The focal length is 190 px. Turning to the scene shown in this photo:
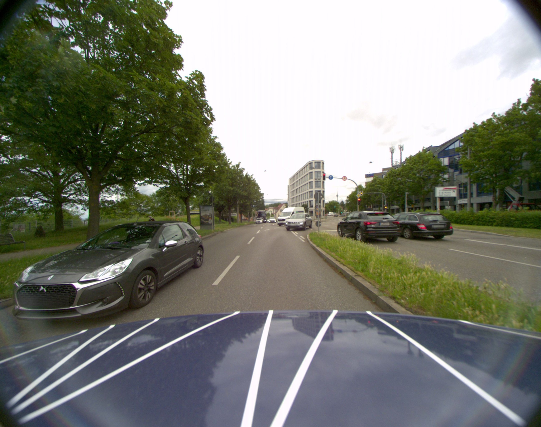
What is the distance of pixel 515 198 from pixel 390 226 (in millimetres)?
28291

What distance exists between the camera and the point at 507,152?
20.6 m

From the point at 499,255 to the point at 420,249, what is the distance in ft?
7.28

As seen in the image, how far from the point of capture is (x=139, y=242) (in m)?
5.18

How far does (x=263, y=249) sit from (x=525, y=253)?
10.1 meters

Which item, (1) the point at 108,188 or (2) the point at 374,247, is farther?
(2) the point at 374,247

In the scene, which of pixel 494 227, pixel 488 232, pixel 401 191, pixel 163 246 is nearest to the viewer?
pixel 163 246

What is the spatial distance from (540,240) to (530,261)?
636cm

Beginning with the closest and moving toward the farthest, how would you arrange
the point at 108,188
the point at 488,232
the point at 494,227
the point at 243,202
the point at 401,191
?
the point at 108,188 → the point at 488,232 → the point at 494,227 → the point at 243,202 → the point at 401,191

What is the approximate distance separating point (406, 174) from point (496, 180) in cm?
1766

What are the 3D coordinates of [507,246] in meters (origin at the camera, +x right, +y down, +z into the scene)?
(10.39, 1.37, 8.35)

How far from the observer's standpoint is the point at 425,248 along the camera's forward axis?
8145mm

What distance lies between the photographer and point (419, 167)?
3680cm

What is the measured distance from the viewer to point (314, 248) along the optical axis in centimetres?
826

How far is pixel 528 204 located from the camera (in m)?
22.3

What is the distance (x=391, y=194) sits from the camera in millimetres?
54479

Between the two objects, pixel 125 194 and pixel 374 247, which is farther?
pixel 125 194

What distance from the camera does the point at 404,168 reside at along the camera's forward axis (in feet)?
140

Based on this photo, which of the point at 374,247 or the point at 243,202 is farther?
the point at 243,202

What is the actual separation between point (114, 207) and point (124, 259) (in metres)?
14.6

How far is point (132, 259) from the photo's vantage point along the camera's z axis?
133 inches

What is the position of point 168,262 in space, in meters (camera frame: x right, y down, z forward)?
(-2.22, 1.01, 4.10)

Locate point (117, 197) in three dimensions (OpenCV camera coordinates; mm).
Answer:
(-13205, -1541, 16314)
